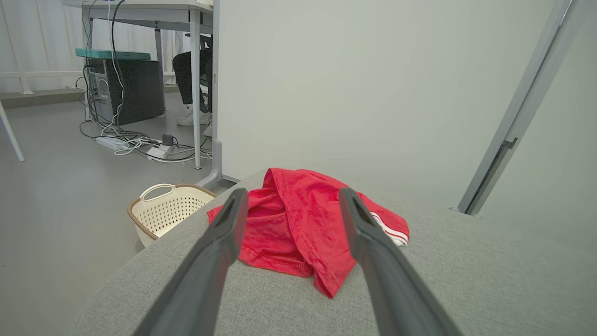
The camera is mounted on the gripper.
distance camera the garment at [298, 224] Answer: By my estimate, the garment at [298, 224] is 27.0 cm from the camera.
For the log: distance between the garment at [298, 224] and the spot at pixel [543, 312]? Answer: The garment at [298, 224] and the spot at pixel [543, 312] sit about 30.0 cm from each other.
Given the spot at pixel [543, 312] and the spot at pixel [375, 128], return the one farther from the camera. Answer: Ranking the spot at pixel [543, 312] and the spot at pixel [375, 128] by depth, the farther comes out as the spot at pixel [375, 128].
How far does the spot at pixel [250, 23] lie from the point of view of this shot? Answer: The scene depth at the spot at pixel [250, 23] is 76.7 cm.
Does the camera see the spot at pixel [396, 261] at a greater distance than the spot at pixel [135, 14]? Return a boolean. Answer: False
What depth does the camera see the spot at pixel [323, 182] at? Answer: The distance between the lens and the spot at pixel [323, 182] is 30.5 cm.
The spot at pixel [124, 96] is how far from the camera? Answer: From where the picture was taken, the spot at pixel [124, 96] is about 133.4 cm away.
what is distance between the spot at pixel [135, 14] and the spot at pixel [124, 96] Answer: The distance from the spot at pixel [135, 14] to the spot at pixel [124, 96] is 47.4 cm.
